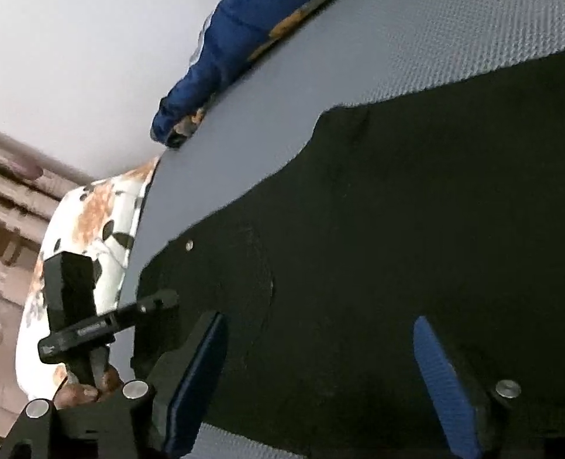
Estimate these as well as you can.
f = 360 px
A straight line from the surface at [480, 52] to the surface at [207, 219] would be 31.2 cm long.
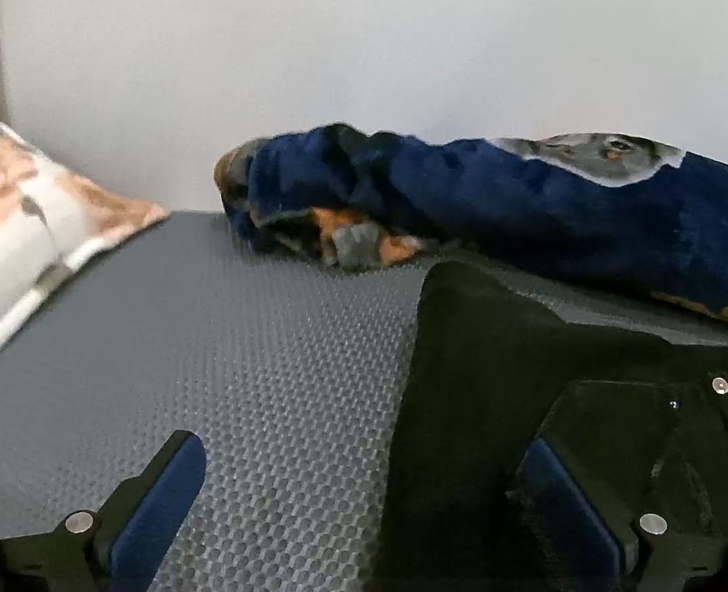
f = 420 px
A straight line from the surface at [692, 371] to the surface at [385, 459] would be 16.2 cm long.
